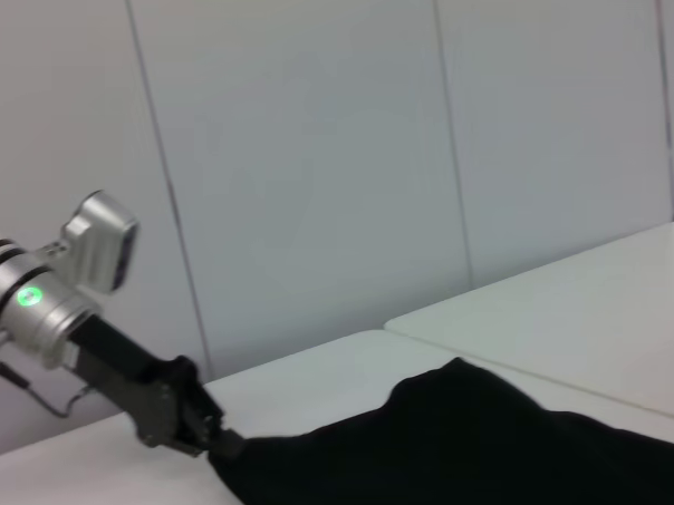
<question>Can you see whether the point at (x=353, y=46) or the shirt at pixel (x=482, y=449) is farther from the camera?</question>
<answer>the point at (x=353, y=46)</answer>
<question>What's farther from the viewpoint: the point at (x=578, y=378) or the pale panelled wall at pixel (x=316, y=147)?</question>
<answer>the pale panelled wall at pixel (x=316, y=147)</answer>
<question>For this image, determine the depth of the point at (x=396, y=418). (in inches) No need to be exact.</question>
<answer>21 inches</answer>
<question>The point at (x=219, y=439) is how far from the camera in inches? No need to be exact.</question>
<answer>20 inches</answer>
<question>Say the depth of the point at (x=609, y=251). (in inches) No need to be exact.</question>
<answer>40 inches</answer>
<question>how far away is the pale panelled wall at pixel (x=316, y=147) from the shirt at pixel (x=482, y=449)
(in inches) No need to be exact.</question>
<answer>19 inches</answer>
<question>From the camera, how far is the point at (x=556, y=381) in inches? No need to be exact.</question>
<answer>24 inches</answer>
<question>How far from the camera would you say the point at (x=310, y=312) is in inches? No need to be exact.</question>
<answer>35 inches</answer>
